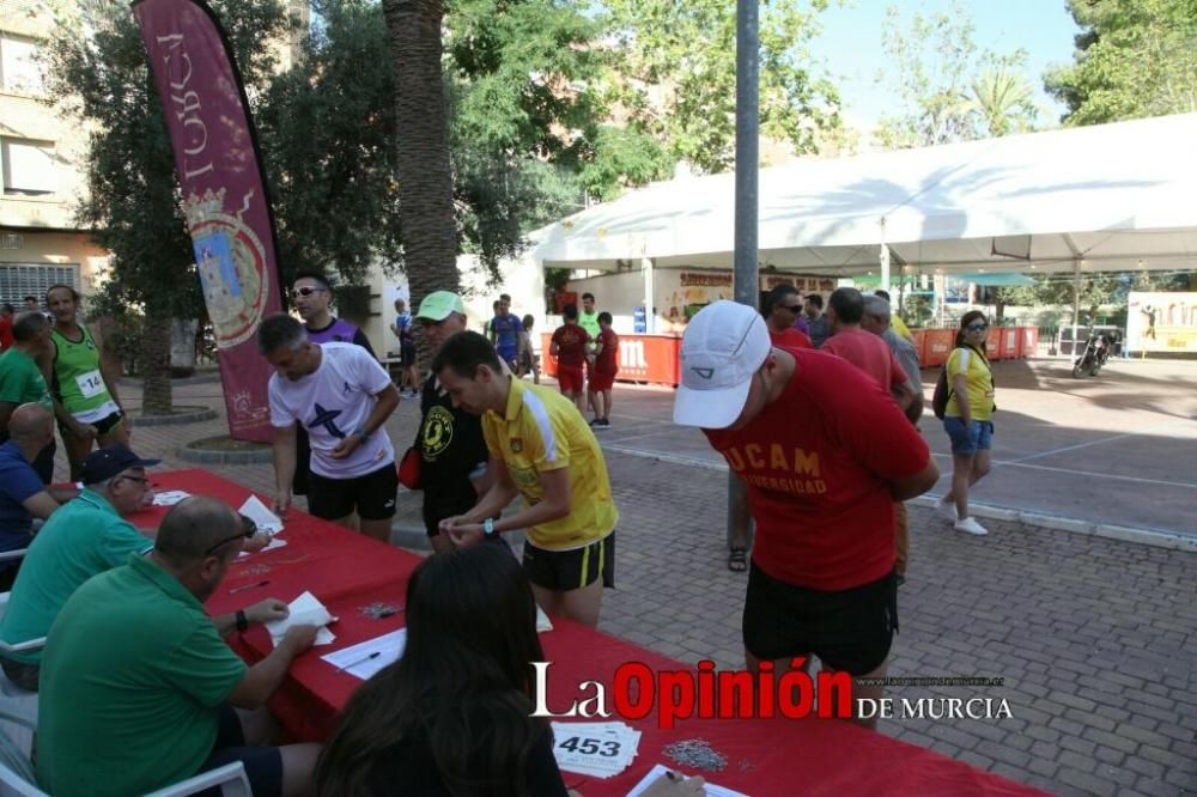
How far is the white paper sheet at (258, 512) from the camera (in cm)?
382.6
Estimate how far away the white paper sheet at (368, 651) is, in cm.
246.7
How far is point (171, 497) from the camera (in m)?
4.664
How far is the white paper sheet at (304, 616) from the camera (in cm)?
263.1
